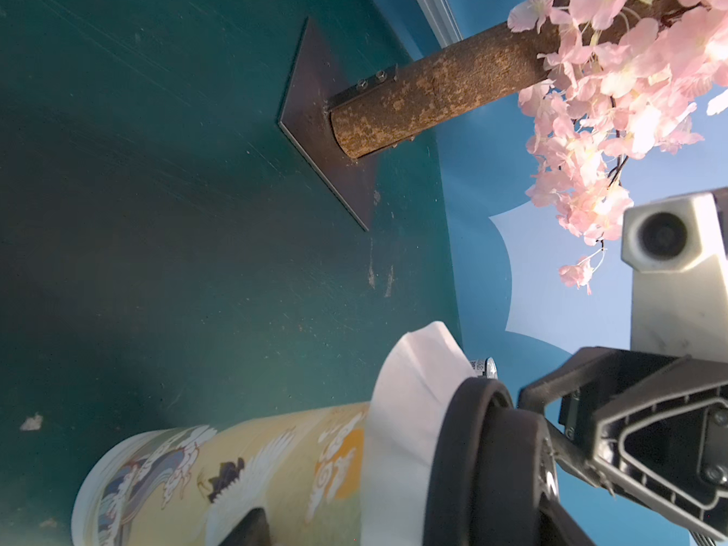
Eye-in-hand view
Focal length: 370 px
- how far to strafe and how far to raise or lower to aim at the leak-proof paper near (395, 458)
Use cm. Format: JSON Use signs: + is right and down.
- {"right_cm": -0.2, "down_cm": -2.0}
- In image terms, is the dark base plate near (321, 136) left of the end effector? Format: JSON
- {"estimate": true}
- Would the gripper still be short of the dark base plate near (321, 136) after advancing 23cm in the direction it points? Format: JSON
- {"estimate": true}
